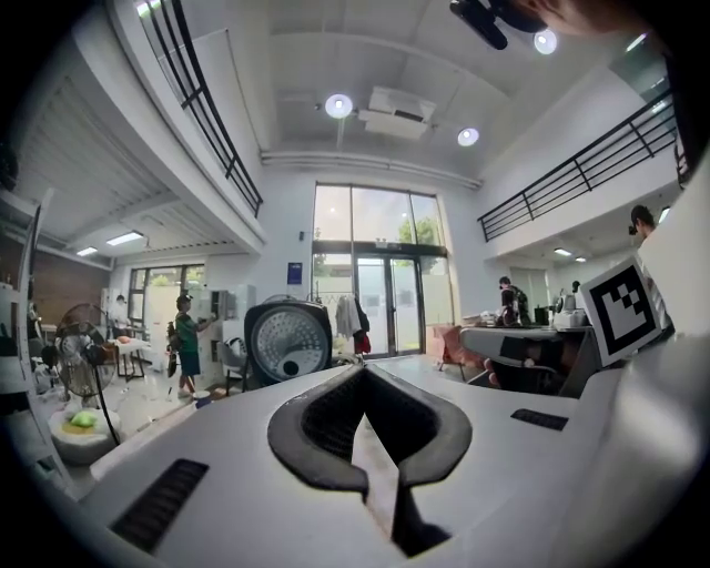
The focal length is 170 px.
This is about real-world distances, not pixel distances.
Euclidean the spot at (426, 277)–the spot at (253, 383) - 13.8 ft.
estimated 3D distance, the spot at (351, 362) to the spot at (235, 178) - 12.7 ft.
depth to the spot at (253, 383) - 7.0 ft.
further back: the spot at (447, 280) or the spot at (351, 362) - The spot at (447, 280).
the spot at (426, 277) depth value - 13.4 ft.
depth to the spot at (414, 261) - 13.4 ft.
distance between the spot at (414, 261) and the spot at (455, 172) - 11.0 ft.
